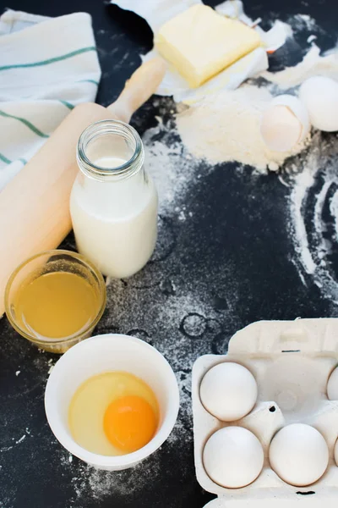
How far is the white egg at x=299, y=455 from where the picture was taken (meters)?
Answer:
Somewhere near 0.665m.
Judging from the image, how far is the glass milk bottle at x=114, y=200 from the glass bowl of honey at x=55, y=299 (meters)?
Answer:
Just about 0.103m.
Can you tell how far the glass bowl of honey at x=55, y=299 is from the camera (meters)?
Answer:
Maybe 0.759m.
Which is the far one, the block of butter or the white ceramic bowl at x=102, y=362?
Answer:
The block of butter sits farther back.
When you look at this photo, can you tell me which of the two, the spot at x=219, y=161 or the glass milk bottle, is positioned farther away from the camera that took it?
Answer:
The more distant is the spot at x=219, y=161.
